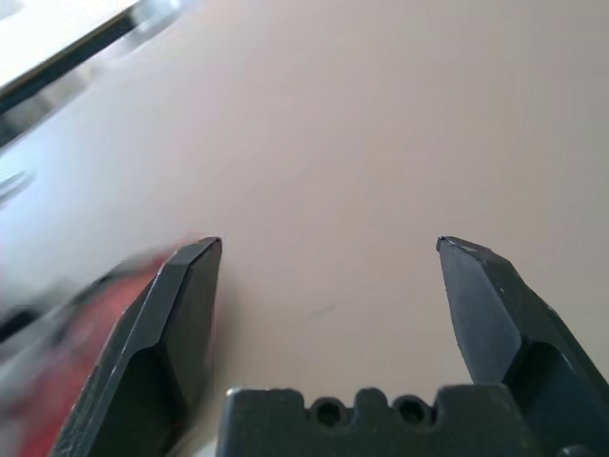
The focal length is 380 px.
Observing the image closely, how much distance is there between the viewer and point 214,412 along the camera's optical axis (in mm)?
281

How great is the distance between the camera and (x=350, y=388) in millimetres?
262

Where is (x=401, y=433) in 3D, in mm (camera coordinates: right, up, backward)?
(15, -31, -55)

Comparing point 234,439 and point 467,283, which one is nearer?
point 234,439

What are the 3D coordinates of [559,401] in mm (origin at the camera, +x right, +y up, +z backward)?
(51, -34, -72)

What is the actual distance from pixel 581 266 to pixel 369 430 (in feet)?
0.928

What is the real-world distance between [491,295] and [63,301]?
1.514 ft

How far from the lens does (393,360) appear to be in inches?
10.45

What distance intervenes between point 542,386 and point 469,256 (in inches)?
1.41

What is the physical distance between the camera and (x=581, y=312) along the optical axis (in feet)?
0.801

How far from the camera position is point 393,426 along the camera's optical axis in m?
0.057

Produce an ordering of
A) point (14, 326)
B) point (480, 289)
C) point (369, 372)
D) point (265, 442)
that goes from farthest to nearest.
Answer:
point (14, 326)
point (369, 372)
point (480, 289)
point (265, 442)

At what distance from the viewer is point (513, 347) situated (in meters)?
0.079

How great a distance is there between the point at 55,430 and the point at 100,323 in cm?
9.2

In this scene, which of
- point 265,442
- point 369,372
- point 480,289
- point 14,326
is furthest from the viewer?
point 14,326

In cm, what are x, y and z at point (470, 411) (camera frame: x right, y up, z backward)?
(2.7, -2.9, -5.9)

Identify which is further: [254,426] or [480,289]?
[480,289]

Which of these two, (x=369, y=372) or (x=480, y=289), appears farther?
(x=369, y=372)

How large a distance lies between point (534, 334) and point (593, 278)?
0.239m

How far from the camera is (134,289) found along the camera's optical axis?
0.368 m

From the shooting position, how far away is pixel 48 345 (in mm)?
365

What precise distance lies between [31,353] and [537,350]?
43.9 cm

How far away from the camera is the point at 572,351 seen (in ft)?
0.236
